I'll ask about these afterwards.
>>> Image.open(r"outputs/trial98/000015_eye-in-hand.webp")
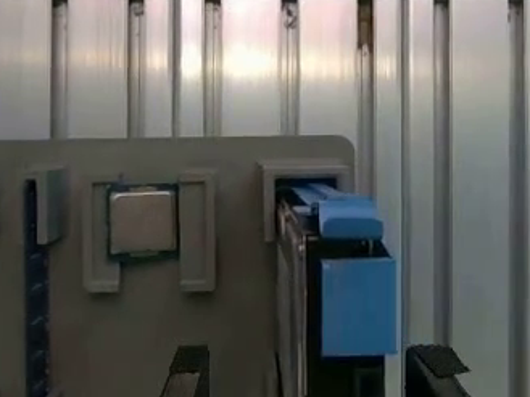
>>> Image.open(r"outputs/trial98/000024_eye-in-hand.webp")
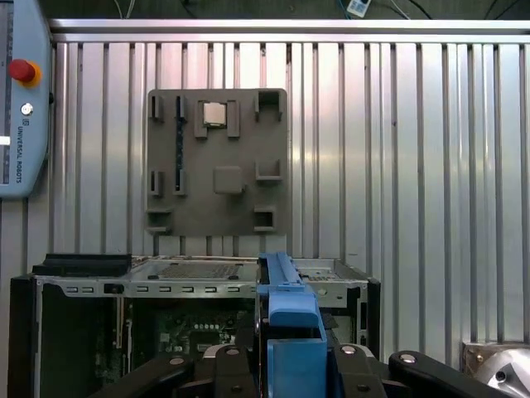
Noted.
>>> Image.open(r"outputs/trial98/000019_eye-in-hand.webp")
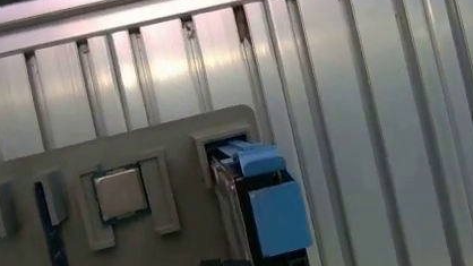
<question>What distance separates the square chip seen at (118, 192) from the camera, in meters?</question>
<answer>From the lens, the square chip seen at (118, 192) is about 0.314 meters away.</answer>
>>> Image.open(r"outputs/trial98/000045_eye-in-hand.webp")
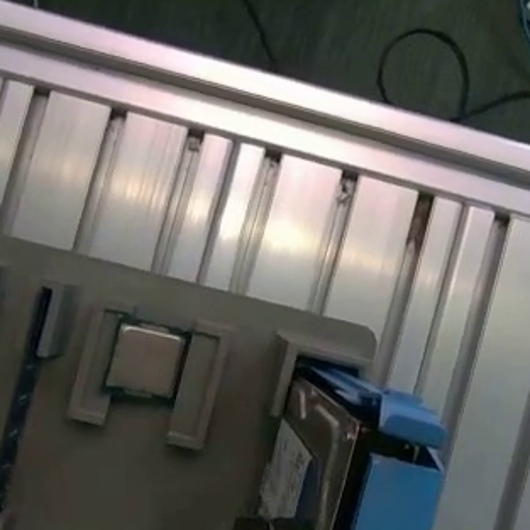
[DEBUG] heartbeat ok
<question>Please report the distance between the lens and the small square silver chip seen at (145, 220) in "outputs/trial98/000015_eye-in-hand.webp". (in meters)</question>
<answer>From the lens, the small square silver chip seen at (145, 220) in "outputs/trial98/000015_eye-in-hand.webp" is about 0.313 meters away.</answer>
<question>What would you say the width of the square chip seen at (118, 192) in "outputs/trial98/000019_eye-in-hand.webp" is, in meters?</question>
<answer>The real width of the square chip seen at (118, 192) in "outputs/trial98/000019_eye-in-hand.webp" is roughly 0.032 meters.</answer>
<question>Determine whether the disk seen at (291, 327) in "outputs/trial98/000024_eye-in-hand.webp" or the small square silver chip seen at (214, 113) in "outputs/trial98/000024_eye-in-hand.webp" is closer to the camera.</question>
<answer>Of the small square silver chip seen at (214, 113) in "outputs/trial98/000024_eye-in-hand.webp" and the disk seen at (291, 327) in "outputs/trial98/000024_eye-in-hand.webp", the one nearer the lens is the disk.</answer>
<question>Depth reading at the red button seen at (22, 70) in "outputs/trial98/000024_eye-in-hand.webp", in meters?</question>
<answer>The red button seen at (22, 70) in "outputs/trial98/000024_eye-in-hand.webp" is at a depth of 0.444 meters.</answer>
